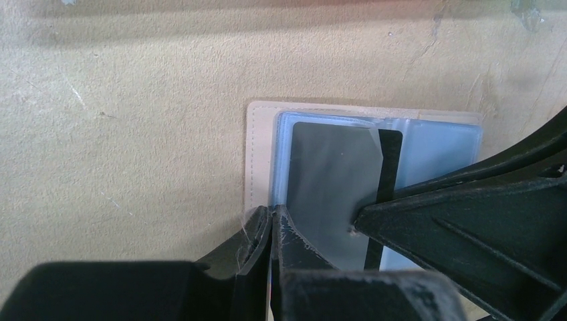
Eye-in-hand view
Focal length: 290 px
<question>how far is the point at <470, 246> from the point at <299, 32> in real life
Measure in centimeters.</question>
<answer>12.7</answer>
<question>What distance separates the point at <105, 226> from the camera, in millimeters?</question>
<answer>128</answer>
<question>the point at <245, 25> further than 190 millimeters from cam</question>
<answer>No.</answer>
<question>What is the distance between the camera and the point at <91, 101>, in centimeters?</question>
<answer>11.8</answer>
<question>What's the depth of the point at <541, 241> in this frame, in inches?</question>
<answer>4.4</answer>
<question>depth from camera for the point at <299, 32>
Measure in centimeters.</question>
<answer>14.4</answer>
